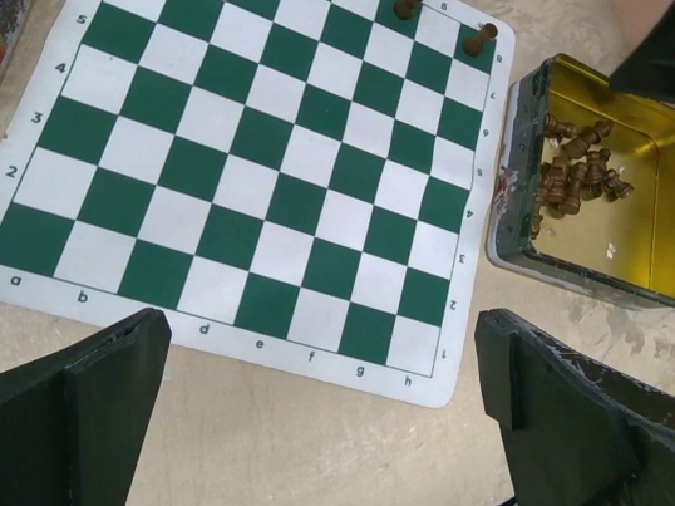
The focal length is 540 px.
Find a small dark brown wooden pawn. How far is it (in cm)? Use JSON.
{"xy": [476, 43], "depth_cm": 44.7}
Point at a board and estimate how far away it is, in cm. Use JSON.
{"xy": [240, 177], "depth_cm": 37.0}
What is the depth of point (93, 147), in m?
0.34
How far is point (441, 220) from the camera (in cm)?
41.9
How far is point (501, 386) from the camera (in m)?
0.13
